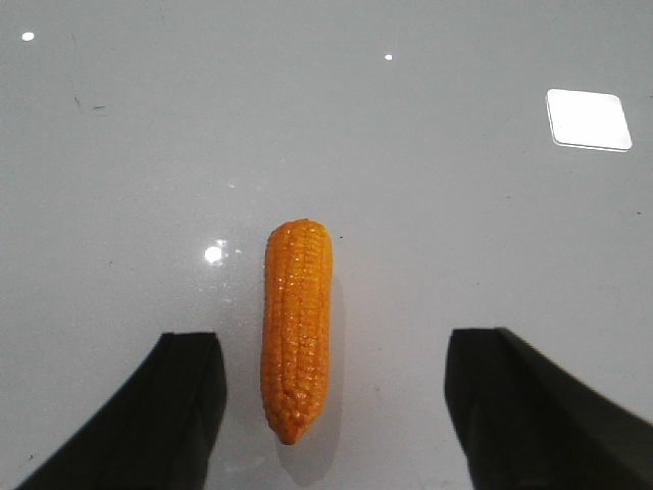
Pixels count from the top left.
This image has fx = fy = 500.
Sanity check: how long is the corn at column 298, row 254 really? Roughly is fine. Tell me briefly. That's around 13 cm.
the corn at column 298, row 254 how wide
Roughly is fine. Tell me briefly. Maybe 4 cm.
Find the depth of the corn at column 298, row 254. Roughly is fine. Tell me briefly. Maybe 31 cm.
